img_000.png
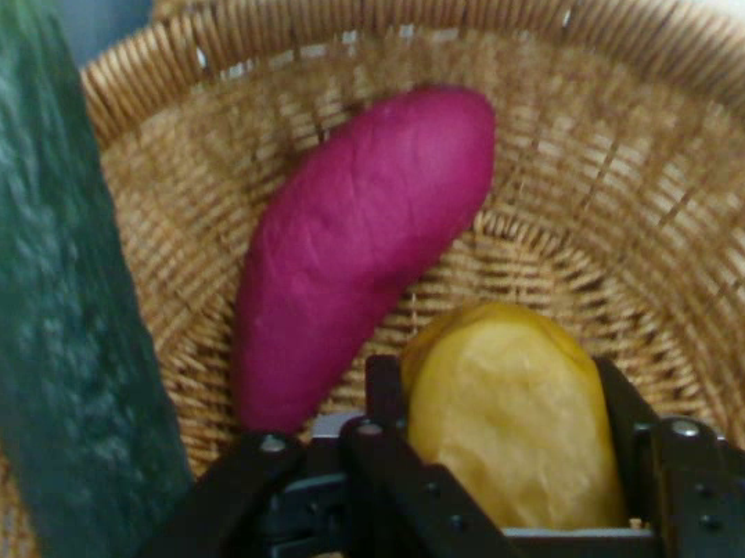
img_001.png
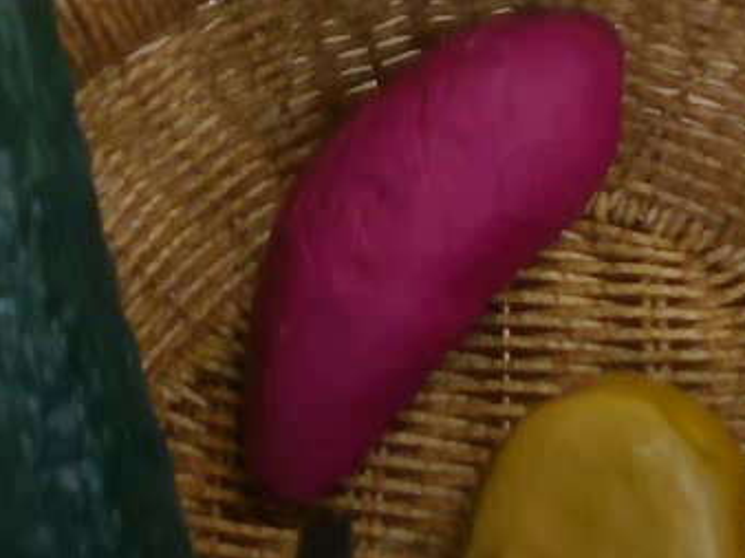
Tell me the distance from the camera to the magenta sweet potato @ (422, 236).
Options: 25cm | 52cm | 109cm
25cm
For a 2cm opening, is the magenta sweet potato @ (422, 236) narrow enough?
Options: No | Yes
No
